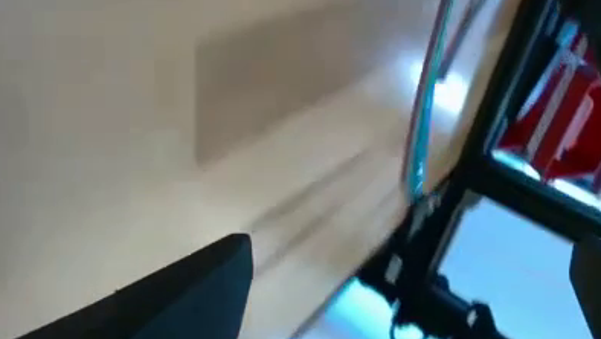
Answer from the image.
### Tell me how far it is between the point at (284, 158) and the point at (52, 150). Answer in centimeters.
10.0

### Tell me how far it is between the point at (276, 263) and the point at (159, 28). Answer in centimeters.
15.9

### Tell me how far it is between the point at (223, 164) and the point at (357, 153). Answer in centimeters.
11.1

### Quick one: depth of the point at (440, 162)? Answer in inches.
17.6

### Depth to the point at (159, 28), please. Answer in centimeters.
12.2

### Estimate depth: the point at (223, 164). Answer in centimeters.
17.2

